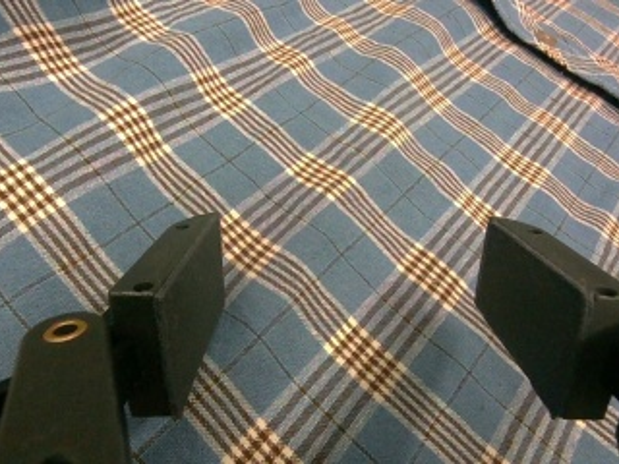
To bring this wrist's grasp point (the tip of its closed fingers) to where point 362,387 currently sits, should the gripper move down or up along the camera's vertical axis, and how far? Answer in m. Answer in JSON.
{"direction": "down", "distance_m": 0.045}

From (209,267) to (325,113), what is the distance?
0.130 m

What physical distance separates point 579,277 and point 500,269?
0.022 meters

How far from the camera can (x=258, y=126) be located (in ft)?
0.613

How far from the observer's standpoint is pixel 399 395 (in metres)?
0.141

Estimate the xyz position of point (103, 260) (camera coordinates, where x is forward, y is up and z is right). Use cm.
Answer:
(14.0, -0.9, -6.9)

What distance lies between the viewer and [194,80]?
7.42 inches

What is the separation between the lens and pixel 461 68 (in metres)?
0.237

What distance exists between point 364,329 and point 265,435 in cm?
4.9

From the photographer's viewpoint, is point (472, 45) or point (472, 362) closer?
point (472, 362)

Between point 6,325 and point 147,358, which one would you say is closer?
point 147,358

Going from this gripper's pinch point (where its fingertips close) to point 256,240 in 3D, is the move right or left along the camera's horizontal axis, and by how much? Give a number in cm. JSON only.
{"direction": "left", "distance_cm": 3.1}

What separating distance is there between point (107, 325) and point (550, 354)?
0.080 m

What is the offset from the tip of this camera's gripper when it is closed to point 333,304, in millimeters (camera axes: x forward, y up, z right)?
(40, -19, -2)

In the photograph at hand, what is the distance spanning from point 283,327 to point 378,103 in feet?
0.408

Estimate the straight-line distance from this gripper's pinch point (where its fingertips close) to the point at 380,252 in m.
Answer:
0.057

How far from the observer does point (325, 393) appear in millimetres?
137

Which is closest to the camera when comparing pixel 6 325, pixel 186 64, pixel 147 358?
pixel 147 358

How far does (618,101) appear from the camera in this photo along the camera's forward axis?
0.849 feet

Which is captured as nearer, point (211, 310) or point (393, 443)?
point (211, 310)

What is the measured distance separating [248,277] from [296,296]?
0.73 inches

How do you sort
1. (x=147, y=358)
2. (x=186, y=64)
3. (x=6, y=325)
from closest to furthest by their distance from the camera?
(x=147, y=358) → (x=6, y=325) → (x=186, y=64)

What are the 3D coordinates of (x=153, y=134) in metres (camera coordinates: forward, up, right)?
(0.170, 0.039, -0.063)

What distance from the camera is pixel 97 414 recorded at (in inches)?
2.00

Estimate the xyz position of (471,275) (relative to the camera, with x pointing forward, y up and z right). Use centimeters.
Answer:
(17.2, -1.8, 6.6)

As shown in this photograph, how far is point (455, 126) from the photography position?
0.214 metres

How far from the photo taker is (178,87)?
0.604ft
